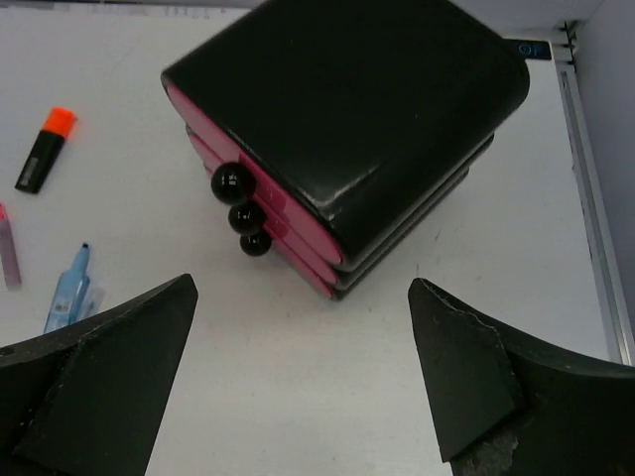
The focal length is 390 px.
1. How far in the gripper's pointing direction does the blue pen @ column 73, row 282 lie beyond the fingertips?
About 13.0 centimeters
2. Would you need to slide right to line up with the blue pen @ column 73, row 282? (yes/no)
No
